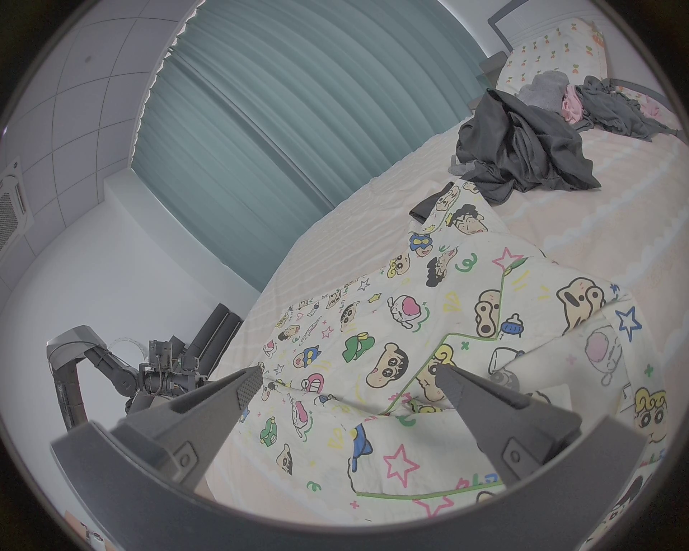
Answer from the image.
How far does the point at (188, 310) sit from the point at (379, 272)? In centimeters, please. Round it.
233 centimeters
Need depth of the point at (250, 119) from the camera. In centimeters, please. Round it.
110 centimeters
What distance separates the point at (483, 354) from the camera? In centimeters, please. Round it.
12 centimeters
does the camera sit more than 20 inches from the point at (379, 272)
no
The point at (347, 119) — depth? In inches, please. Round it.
42 inches
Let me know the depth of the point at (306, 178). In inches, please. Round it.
55 inches
